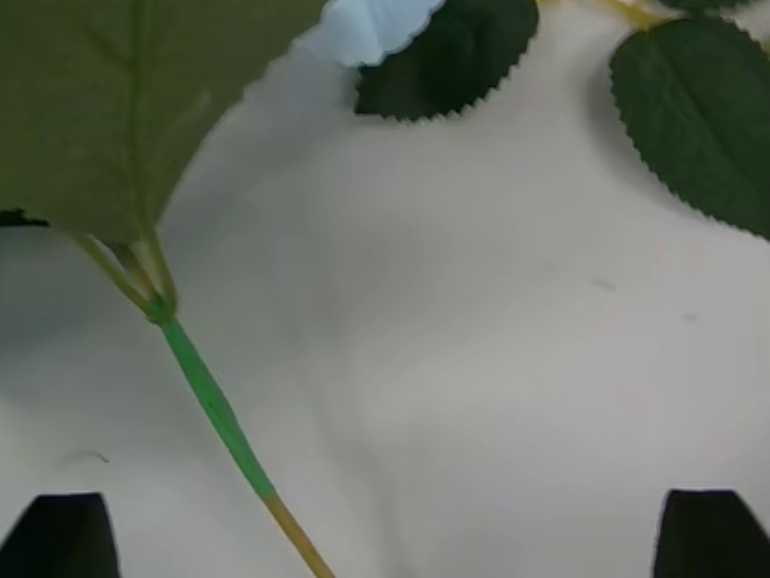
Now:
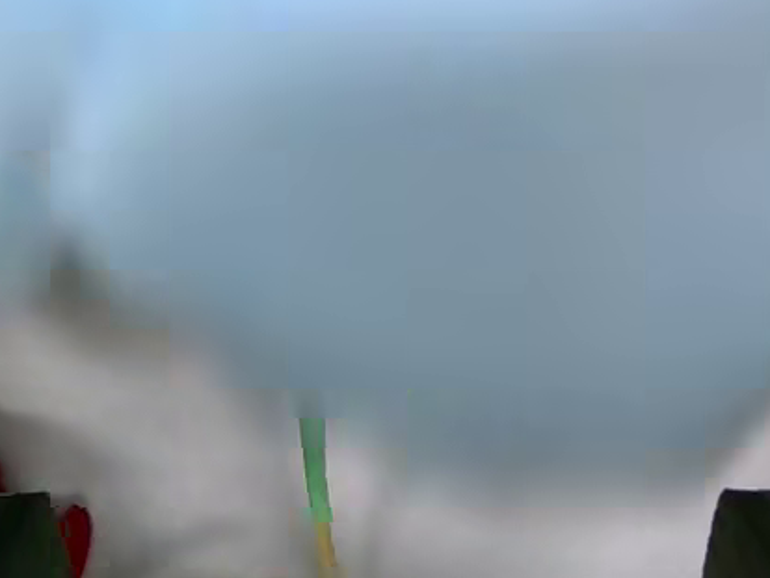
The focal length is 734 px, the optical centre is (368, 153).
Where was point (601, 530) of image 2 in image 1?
out of view
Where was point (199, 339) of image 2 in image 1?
out of view
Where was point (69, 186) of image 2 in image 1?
out of view
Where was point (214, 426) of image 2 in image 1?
out of view
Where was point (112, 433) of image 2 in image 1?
out of view
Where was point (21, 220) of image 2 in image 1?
out of view
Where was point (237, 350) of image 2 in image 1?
out of view
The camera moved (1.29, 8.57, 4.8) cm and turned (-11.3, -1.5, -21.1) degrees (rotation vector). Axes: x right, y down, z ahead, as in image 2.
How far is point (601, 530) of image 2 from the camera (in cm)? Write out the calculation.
Match in image 1: out of view, so can't triangulate
Depth by eye ≈ 13.2 cm
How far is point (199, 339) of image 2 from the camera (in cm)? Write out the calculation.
Match in image 1: out of view, so can't triangulate
Depth by eye ≈ 13.6 cm
